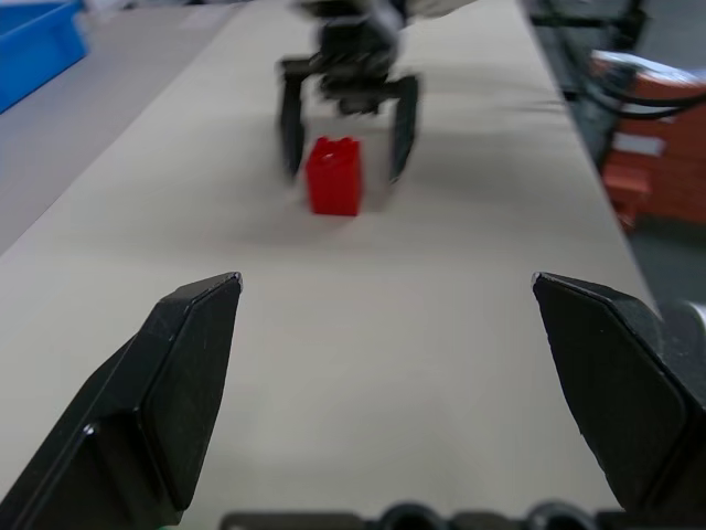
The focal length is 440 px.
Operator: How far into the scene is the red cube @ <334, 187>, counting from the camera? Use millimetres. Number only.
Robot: 263
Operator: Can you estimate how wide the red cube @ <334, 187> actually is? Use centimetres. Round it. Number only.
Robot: 3
